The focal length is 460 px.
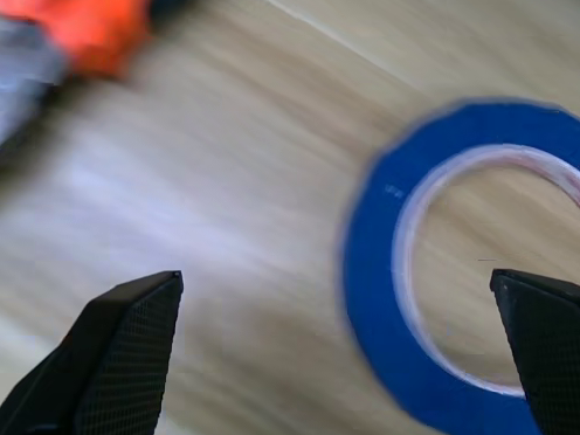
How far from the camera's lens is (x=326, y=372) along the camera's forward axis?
0.470 feet

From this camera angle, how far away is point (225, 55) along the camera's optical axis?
16.1cm

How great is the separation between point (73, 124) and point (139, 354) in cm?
9.8

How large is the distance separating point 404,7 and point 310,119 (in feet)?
0.200

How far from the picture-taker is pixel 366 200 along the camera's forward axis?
0.528 feet

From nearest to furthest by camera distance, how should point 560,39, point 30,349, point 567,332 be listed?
point 567,332, point 30,349, point 560,39

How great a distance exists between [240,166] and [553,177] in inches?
4.65

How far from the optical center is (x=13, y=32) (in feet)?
0.459

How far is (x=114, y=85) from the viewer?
153mm

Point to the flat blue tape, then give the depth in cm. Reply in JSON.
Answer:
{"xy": [372, 268], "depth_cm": 15.6}

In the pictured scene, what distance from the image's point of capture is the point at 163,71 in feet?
0.511

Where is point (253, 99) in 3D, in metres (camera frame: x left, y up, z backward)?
(0.013, 0.040, -0.161)

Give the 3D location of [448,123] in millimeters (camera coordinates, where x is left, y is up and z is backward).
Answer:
(-59, 35, -173)

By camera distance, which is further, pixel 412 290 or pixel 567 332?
pixel 412 290

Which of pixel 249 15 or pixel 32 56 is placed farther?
pixel 249 15

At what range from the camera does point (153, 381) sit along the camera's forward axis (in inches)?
3.21

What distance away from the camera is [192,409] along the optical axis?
136 millimetres
